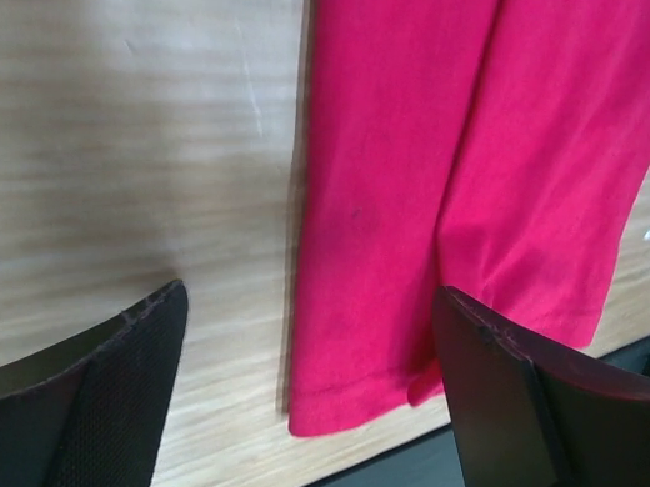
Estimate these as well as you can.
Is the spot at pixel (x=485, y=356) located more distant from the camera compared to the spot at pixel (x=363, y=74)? No.
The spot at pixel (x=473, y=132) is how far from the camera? 17.9 centimetres.
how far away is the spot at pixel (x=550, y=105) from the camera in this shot 19.4 centimetres.
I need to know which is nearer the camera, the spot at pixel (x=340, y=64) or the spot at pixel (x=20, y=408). The spot at pixel (x=20, y=408).
